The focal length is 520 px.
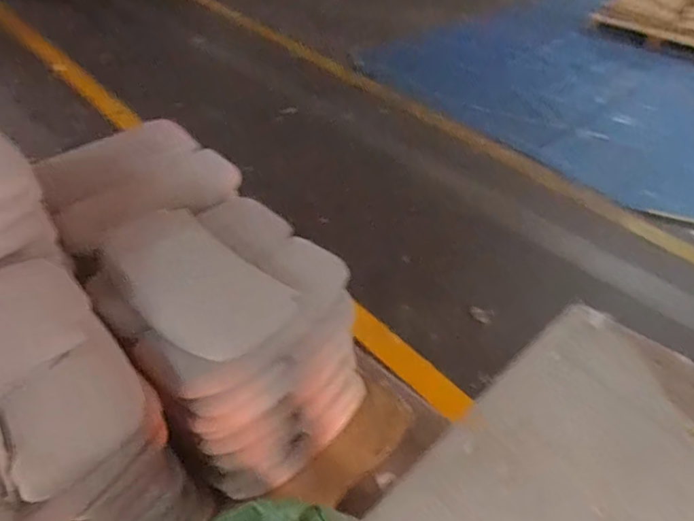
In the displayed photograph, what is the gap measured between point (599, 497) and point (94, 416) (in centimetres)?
73.5

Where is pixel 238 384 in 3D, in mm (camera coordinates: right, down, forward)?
(-202, 231, 961)

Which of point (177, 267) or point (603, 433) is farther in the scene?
point (177, 267)

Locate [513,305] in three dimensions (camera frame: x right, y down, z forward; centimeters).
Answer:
(78.9, 21.4, 244.0)

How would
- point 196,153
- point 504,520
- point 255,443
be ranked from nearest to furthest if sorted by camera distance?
point 504,520, point 255,443, point 196,153

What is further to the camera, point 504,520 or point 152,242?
point 152,242

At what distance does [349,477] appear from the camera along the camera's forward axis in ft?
4.496

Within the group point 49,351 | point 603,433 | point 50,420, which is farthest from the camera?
point 49,351

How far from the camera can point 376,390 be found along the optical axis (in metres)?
1.514

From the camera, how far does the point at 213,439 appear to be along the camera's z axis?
3.356ft

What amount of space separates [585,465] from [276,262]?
74.9 centimetres

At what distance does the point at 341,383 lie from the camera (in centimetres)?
131.6

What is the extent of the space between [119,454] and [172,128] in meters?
0.849

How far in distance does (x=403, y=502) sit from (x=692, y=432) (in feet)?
1.332

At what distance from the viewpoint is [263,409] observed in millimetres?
1071

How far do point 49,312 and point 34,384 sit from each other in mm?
139

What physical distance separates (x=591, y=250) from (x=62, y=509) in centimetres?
216.5

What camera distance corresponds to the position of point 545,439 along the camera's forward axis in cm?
67.5

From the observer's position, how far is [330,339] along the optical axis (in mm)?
1137

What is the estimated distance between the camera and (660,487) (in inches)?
25.11

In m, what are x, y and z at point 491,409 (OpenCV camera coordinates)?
(0.195, 0.202, 0.696)

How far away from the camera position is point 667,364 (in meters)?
0.785

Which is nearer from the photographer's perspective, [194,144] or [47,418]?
[47,418]
